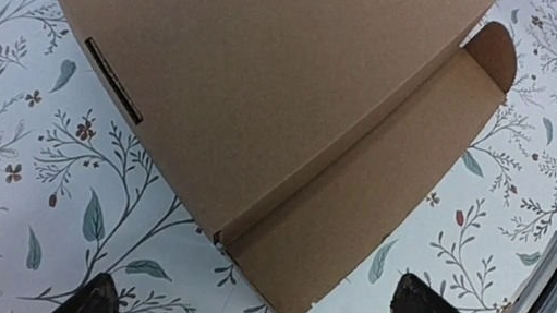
After going 30 centimetres forward, am I still short of the box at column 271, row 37? No.
Teleop check: in the wrist view, should I jog up or down to line up with the box, and how far? Round it. Tell me briefly. 4 centimetres up relative to the gripper axis.
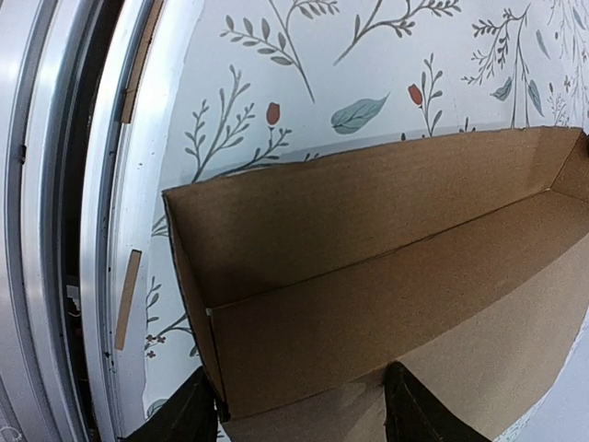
After going 3 centimetres forward, am I still short of the box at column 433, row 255? Yes.
